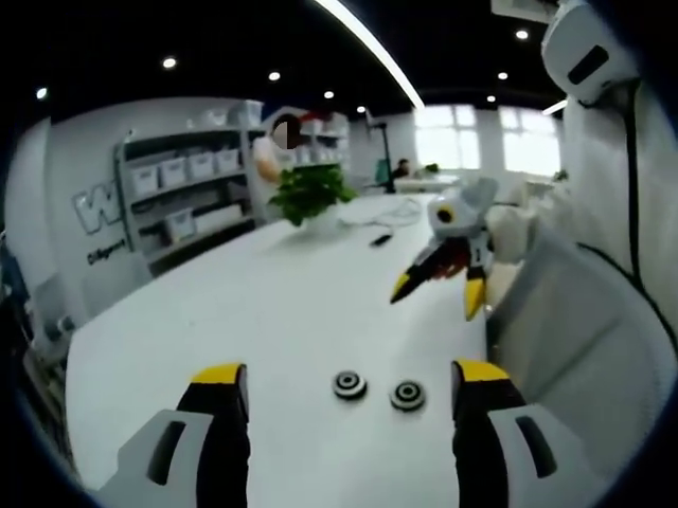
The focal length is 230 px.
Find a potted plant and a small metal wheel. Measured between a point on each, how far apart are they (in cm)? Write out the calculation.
Potted plant: at (309, 195), depth ≈ 83.5 cm
Small metal wheel: at (350, 386), depth ≈ 24.5 cm
Gap in the image plane ≈ 42.8 cm
Depth gap = 83.5 - 24.5 = 59.0 cm
Distance = sqrt(gap in the image plane^2 + depth gap^2) = sqrt(42.8^2 + 59.0^2) = 72.9 cm
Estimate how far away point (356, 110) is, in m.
4.608
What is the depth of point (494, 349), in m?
0.292
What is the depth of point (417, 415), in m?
0.208
